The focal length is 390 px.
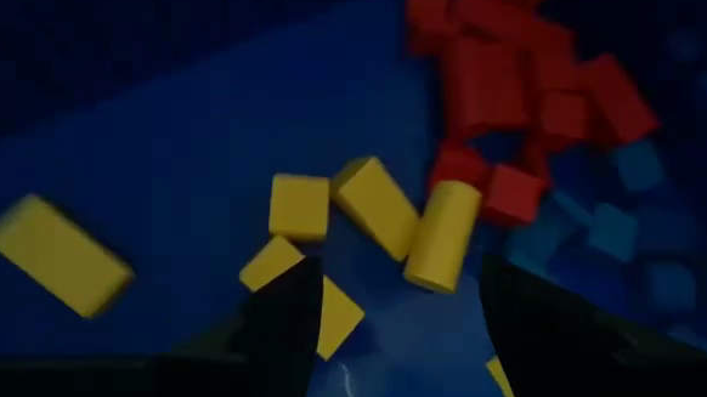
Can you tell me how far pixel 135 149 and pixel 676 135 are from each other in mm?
327

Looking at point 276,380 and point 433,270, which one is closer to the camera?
point 276,380

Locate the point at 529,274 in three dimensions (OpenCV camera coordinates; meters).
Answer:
(0.041, 0.018, 0.090)

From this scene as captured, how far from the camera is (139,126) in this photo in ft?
0.770

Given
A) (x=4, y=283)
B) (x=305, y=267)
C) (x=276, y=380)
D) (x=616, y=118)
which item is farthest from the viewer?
(x=616, y=118)

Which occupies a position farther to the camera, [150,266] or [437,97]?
[437,97]

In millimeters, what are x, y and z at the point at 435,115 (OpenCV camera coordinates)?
(56, -56, 266)

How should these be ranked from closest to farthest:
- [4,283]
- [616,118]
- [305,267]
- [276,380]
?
[276,380] → [305,267] → [4,283] → [616,118]

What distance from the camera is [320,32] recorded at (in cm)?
26.9

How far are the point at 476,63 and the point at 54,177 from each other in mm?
255

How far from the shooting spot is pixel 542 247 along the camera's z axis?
231mm

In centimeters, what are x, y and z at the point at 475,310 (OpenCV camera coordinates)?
(7.6, 6.9, 23.9)

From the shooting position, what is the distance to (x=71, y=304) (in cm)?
19.5

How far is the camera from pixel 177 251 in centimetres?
22.2

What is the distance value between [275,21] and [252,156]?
8.7 centimetres

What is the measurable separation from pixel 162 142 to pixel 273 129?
65 millimetres

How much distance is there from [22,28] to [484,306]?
0.682ft

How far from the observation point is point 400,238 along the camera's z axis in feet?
0.765

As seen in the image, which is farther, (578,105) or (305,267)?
(578,105)

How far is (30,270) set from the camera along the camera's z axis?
195 mm

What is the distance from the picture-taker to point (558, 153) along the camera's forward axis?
10.34 inches

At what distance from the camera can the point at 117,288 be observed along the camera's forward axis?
0.204 metres

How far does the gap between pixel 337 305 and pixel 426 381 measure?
3.03 inches
